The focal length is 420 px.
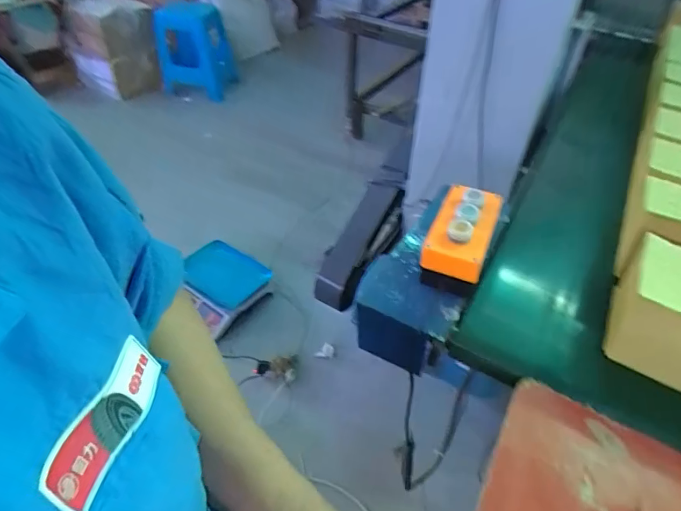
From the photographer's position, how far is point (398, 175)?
1.370 m

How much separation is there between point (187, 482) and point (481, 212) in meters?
0.448

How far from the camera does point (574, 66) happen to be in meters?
1.129

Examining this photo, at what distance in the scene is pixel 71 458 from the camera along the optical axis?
18.4 centimetres

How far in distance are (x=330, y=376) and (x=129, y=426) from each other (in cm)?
124.0

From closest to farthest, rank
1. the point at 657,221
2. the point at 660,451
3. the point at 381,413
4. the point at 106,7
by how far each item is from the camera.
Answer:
the point at 660,451 → the point at 657,221 → the point at 381,413 → the point at 106,7

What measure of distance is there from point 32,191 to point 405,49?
7.165 ft

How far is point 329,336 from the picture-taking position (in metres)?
1.482

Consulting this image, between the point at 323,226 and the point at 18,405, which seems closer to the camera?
the point at 18,405

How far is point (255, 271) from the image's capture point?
1590 millimetres

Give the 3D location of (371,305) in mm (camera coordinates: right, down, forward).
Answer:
(41, 62, 530)

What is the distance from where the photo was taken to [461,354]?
0.535 m

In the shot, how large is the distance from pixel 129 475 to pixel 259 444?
0.441ft

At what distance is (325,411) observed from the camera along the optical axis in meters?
1.365

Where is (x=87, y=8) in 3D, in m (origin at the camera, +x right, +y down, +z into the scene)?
(-1.192, -1.177, 2.145)

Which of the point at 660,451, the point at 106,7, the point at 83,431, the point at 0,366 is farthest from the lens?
the point at 106,7

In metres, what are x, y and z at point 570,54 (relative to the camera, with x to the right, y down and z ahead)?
(0.614, -0.534, 1.073)

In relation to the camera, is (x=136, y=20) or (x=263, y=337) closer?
(x=263, y=337)

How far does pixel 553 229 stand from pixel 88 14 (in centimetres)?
244.1

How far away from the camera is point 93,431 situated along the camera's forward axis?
193 millimetres

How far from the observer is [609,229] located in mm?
742

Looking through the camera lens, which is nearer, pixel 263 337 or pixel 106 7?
pixel 263 337

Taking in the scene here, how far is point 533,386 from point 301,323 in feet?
3.631
